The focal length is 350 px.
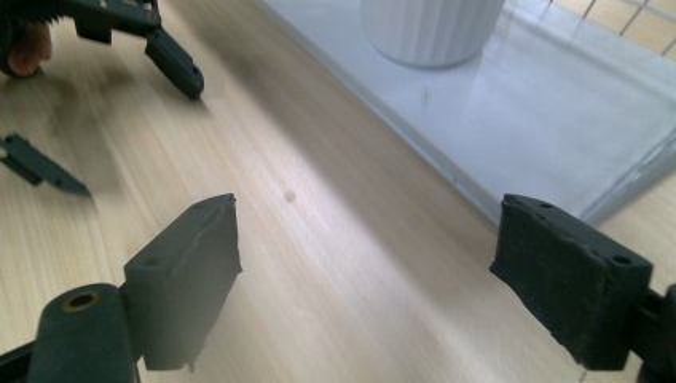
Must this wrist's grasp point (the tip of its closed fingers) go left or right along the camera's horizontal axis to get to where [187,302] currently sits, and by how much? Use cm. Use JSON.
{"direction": "left", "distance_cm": 3.9}

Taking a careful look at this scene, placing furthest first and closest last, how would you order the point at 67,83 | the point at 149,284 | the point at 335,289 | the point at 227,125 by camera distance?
the point at 67,83 > the point at 227,125 > the point at 335,289 > the point at 149,284

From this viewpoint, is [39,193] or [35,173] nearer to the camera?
[35,173]

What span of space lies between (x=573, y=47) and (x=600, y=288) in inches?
8.53

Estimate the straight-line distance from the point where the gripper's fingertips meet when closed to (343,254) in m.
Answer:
0.056

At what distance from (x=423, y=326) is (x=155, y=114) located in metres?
0.198

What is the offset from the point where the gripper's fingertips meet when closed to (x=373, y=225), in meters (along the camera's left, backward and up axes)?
(-0.009, -0.058, -0.008)

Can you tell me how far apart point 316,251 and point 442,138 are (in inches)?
3.61

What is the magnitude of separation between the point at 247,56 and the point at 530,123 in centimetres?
18.6

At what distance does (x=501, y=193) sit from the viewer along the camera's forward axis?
16.9 cm

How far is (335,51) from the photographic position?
9.06 inches

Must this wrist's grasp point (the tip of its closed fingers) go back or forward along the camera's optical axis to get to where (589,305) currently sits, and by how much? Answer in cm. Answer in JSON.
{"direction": "back", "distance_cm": 4.5}

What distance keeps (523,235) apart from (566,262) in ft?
0.044

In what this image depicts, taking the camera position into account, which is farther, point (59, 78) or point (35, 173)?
point (59, 78)

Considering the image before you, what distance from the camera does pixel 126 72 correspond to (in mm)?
240

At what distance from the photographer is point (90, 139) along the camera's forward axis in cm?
20.9

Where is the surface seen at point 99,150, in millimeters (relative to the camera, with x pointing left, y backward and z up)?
(141, -205, 25)

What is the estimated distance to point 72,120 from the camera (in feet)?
0.716

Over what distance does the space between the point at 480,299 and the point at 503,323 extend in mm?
12

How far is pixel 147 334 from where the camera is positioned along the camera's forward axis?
65mm

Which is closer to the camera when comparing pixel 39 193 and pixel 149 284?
pixel 149 284

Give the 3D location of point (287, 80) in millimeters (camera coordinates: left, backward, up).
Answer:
(32, -227, 73)

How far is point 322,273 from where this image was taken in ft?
0.523

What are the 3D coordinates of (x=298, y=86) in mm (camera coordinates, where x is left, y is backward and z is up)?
(24, -224, 68)

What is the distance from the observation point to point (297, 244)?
0.549 ft

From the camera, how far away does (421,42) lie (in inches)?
7.86

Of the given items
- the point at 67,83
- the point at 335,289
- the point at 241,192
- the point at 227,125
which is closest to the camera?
the point at 335,289
